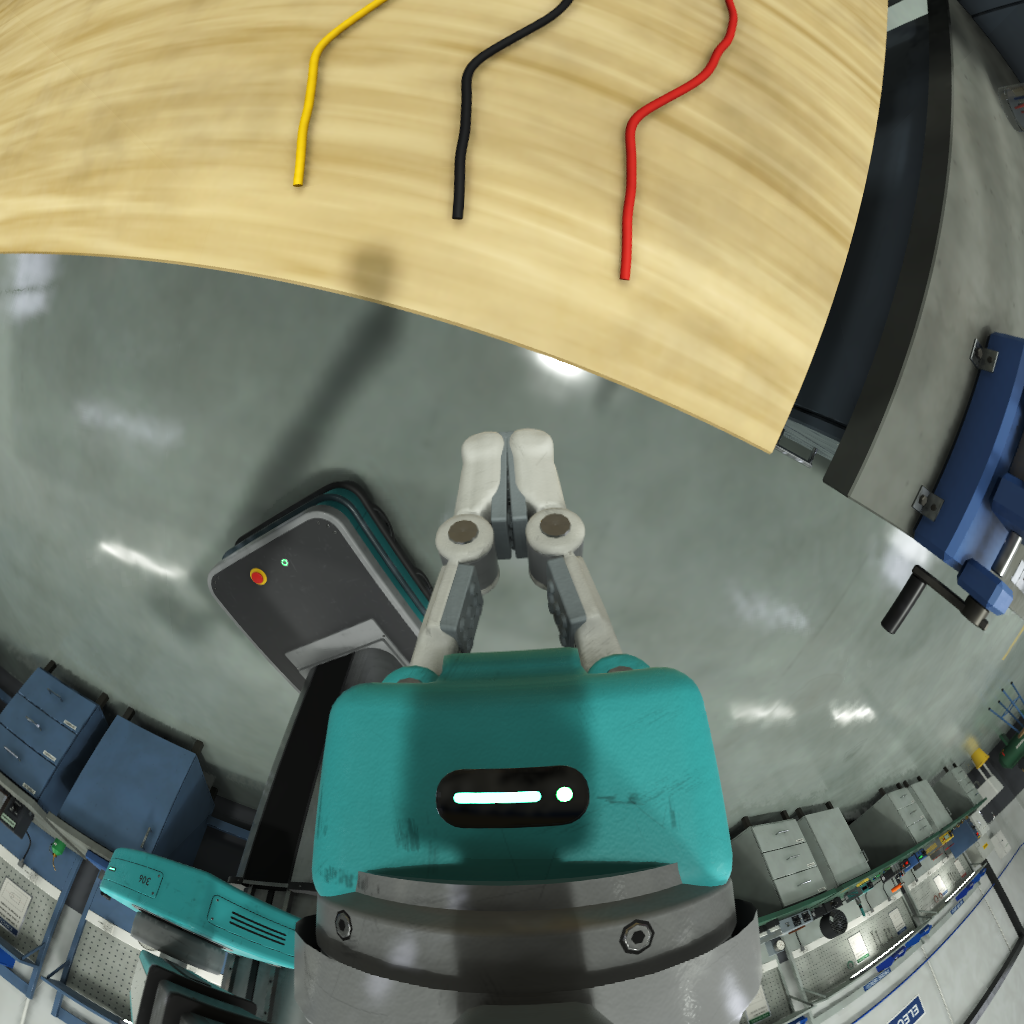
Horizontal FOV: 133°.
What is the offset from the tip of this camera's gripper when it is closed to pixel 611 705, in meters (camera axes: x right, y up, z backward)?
(0.014, -0.036, 0.065)

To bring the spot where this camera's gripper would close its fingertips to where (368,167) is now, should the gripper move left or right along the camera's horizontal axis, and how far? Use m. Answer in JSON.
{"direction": "left", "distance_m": 0.081}

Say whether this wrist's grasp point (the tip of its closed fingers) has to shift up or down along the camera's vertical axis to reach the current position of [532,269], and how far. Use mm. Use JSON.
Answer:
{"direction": "up", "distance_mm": 126}

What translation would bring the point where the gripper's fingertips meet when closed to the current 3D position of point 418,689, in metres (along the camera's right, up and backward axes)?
(-0.013, -0.036, 0.060)

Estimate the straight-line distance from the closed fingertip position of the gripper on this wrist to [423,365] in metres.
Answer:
1.01

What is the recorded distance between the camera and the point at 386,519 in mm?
1207

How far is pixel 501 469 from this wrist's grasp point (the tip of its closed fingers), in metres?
0.01

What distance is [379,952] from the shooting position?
0.092 feet

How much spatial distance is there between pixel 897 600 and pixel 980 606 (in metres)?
0.10

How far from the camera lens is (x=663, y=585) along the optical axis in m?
1.36

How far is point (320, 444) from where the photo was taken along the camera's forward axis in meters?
1.11

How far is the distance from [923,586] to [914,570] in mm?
20

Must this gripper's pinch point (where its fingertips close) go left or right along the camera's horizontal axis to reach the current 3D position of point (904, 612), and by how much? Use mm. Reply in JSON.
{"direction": "right", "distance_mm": 409}

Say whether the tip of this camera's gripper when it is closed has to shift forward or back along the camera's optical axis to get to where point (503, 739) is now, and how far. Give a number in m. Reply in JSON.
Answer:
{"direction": "back", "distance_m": 0.067}

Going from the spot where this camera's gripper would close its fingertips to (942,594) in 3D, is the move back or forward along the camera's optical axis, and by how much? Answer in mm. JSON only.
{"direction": "forward", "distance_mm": 167}

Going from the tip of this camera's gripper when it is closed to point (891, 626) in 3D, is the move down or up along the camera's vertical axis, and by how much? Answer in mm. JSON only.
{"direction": "down", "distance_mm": 130}

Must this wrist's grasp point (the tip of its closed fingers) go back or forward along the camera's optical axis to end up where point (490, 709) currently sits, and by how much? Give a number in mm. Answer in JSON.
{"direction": "back", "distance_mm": 64}

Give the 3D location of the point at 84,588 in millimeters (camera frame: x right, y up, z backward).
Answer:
(-1865, -334, -1266)

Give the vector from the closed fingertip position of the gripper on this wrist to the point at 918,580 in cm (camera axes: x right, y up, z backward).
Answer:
(41.6, -8.0, -19.3)
